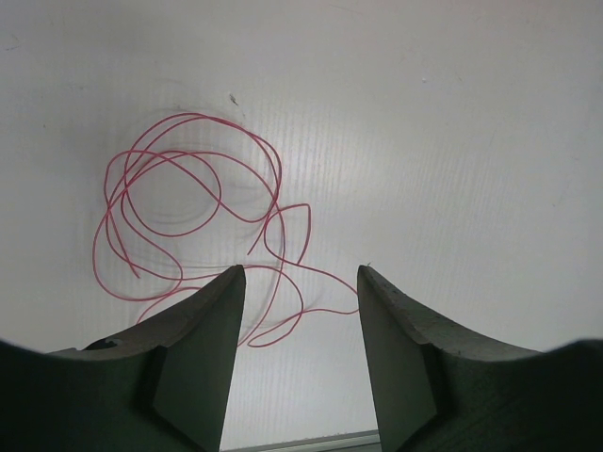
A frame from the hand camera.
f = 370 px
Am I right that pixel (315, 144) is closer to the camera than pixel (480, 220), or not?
Yes.
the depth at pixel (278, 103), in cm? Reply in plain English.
Along the camera's viewing axis, pixel (278, 103) is 23.7 centimetres out.
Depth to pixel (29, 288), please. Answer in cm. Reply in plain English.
Along the camera's viewing axis, pixel (29, 288) is 22.5 centimetres out.
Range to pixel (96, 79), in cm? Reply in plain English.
Pixel (96, 79) appears at a camera distance of 20.4 centimetres.
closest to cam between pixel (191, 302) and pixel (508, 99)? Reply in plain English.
Checking pixel (191, 302) against pixel (508, 99), the one with less depth is pixel (191, 302).
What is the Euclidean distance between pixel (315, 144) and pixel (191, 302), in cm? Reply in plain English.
The distance separating pixel (315, 144) and pixel (191, 302) is roughly 17.2 centimetres.
